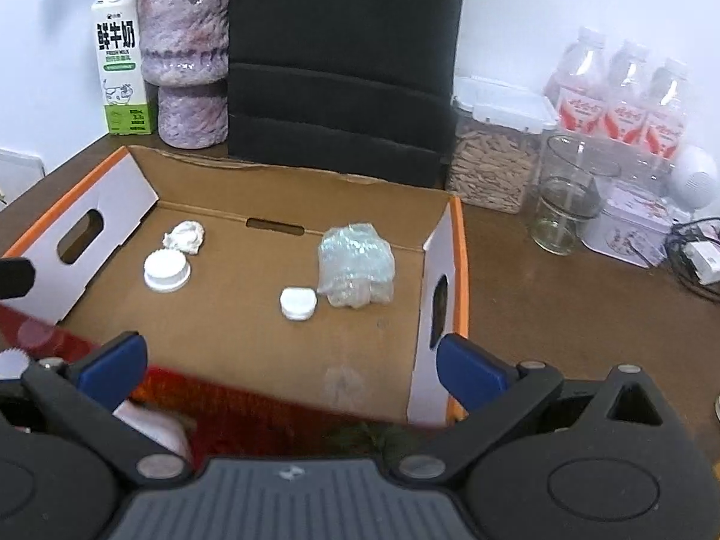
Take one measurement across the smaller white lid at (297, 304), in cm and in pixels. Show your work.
True span ≈ 2.9 cm
Edge pixels: (280, 304), (316, 304)
Span in the image = 316 - 280 = 36 px
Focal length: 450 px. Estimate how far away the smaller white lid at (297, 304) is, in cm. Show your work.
Distance from the camera = focal length · true span / span in the image = 450 · 2.9 / 36 = 36.2 cm
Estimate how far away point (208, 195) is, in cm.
44.9
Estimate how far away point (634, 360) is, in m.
0.302
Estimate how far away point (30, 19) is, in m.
0.692
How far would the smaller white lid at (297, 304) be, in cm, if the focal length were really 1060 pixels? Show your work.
Distance from the camera = focal length · true span / span in the image = 1060 · 2.9 / 36 = 85.4 cm
